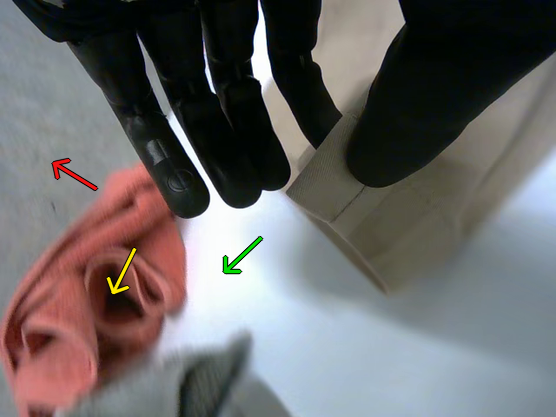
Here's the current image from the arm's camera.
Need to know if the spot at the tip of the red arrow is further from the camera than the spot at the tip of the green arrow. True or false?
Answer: true
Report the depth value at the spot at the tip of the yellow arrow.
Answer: 308 millimetres
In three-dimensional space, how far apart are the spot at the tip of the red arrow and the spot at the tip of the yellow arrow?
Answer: 276 millimetres
